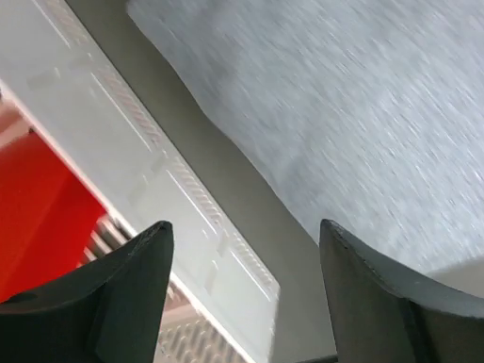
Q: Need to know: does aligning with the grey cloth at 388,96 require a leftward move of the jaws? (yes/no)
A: No
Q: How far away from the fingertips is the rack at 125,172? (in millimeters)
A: 107 millimeters
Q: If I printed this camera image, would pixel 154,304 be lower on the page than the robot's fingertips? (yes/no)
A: Yes
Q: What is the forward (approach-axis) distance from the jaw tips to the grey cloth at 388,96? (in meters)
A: 0.111 meters
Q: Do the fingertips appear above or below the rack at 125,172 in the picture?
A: Below
